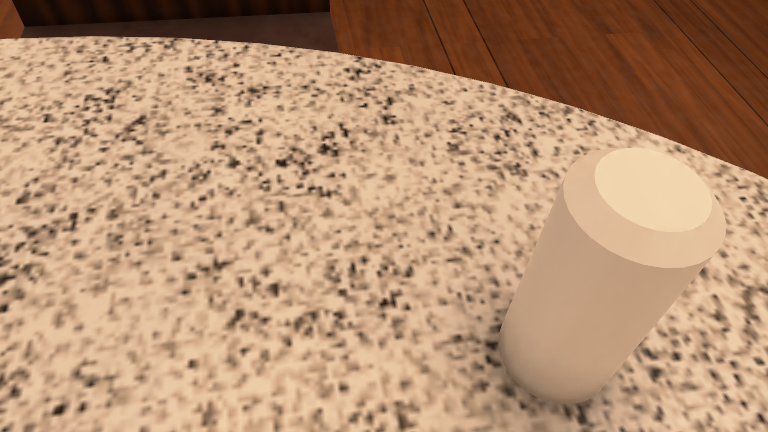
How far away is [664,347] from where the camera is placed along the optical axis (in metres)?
0.291

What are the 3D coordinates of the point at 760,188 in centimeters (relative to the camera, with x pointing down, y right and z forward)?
(-1.8, 24.3, 36.9)

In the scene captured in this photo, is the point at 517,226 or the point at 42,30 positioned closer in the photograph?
the point at 517,226

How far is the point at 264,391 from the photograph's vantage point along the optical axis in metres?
0.265

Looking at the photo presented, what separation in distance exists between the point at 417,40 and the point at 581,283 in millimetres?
1715

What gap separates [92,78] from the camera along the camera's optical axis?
40.5 cm

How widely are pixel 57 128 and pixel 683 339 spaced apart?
0.393 metres

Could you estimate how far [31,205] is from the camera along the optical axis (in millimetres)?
328

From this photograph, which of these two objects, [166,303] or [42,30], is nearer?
[166,303]

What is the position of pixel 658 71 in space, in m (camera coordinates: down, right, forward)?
(-0.450, 0.855, 1.778)

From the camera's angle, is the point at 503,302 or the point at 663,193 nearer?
the point at 663,193

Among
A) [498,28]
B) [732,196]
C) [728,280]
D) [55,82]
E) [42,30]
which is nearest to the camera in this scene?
[728,280]

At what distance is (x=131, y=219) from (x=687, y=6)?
224.7 cm

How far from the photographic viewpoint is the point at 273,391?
265mm

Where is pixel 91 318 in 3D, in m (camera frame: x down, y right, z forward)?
(0.051, -0.146, 0.285)

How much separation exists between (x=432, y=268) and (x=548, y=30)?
1.785 meters

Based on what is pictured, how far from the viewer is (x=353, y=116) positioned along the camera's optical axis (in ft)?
1.291

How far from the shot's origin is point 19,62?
41.2 centimetres

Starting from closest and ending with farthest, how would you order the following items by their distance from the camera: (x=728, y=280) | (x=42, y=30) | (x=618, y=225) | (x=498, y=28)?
1. (x=618, y=225)
2. (x=728, y=280)
3. (x=42, y=30)
4. (x=498, y=28)

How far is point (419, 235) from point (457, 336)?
2.61 inches

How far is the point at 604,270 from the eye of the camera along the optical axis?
194mm

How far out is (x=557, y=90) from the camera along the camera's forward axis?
1688 millimetres

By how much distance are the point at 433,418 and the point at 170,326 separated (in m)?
0.136
